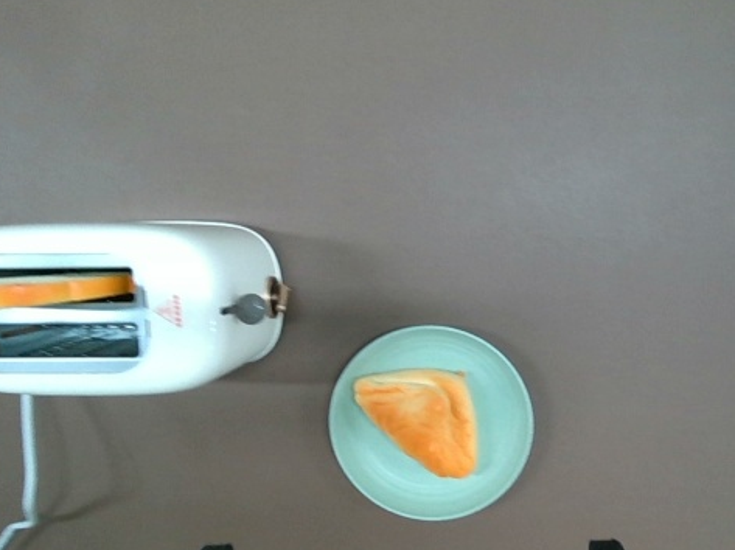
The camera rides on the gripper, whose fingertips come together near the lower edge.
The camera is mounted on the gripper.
From the end effector fingertips to the cream-white toaster at pixel (199,347) it is 0.34 metres.
Taken left-right from the claw, the pale green plate at pixel (505,424) is located 0.06 metres right.
Counting only the direction the gripper points, the pale green plate at pixel (505,424) is ahead of the jaw tips by 0.44 metres.
